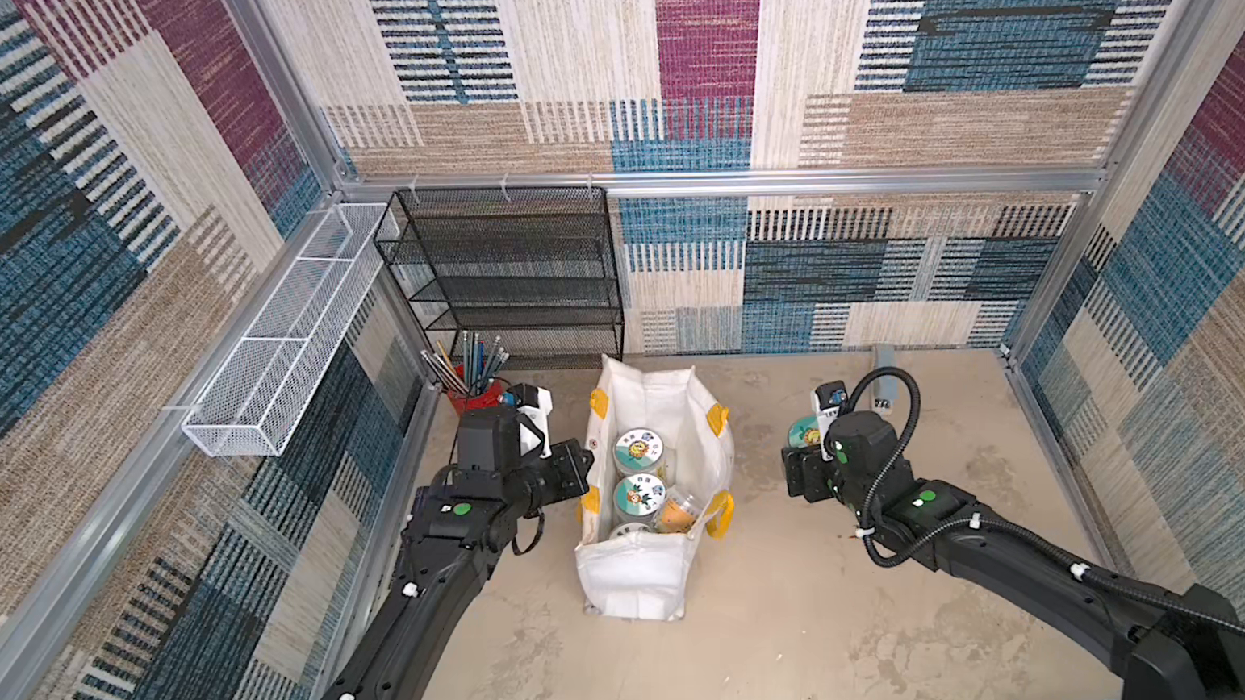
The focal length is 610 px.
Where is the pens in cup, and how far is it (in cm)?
(479, 369), 106.6 cm
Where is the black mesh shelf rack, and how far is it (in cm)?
(467, 259), 109.0 cm
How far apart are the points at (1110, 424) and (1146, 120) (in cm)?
45.4
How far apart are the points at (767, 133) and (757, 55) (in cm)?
11.3
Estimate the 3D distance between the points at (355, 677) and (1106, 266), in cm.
115.2
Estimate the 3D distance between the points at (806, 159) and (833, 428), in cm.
50.6
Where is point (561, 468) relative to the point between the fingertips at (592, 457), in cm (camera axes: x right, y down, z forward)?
-1.9, 0.6, -10.1
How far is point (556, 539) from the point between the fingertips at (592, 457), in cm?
13.2
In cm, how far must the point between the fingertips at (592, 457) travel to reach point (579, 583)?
16.6
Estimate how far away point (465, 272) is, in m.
1.104
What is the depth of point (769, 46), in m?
0.820
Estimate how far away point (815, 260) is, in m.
1.104
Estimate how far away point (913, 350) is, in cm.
126.7
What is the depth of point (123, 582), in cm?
60.0
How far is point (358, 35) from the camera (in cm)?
79.7
